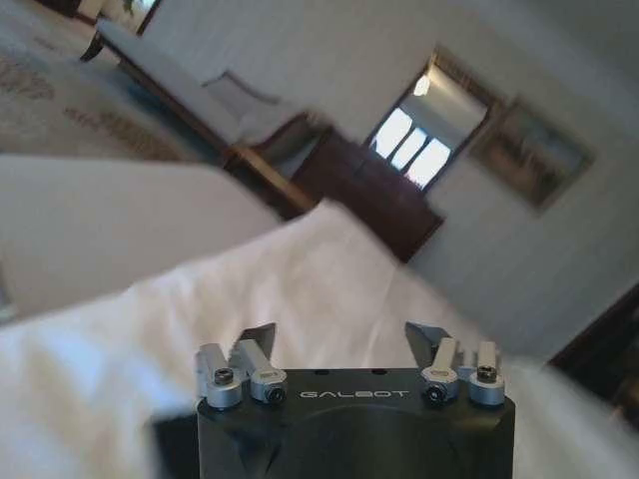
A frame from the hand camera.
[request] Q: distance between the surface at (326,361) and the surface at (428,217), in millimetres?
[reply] About 2583 millimetres.
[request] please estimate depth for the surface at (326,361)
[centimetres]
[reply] It's 56.7 centimetres away.
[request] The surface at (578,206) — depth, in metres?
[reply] Its depth is about 3.182 metres.
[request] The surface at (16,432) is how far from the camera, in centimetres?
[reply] It's roughly 24.5 centimetres from the lens.
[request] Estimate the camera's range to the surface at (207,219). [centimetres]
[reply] Around 115.9 centimetres.
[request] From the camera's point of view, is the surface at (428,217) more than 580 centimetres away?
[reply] no
